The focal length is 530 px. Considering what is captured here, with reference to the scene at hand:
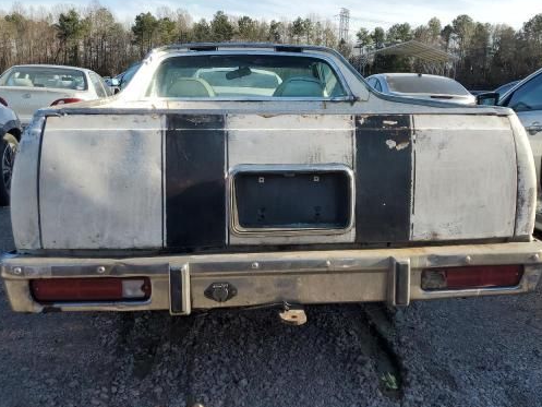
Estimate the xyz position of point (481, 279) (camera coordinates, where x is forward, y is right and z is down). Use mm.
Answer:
(2313, 915, 332)

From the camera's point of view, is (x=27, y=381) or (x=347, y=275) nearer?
(x=347, y=275)

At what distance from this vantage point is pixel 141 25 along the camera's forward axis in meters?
48.2

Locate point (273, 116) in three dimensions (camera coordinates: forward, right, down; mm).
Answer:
(2271, 9, -374)

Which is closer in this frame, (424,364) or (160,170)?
(160,170)

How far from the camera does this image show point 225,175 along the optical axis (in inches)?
85.6

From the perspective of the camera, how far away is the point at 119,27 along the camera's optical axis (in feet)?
165

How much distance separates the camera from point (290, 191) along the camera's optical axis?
7.39 ft

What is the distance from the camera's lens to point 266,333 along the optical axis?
3.11 meters

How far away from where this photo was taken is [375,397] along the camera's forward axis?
2.46 m

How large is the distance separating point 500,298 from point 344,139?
214 centimetres

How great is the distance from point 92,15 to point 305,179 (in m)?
54.7

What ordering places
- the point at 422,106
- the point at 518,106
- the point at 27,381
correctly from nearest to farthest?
the point at 27,381 < the point at 422,106 < the point at 518,106

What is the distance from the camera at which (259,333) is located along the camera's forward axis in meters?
3.11

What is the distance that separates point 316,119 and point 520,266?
1095mm

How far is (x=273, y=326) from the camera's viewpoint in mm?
3207

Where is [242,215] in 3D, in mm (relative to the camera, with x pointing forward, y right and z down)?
(2230, -119, 50)

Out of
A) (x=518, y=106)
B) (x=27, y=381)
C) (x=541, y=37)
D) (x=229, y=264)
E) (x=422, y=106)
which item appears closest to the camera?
(x=229, y=264)

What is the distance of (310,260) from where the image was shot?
2165 mm

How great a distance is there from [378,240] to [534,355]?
51.5 inches

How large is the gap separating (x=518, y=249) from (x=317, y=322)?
134 centimetres

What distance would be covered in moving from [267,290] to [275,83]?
9.39 feet
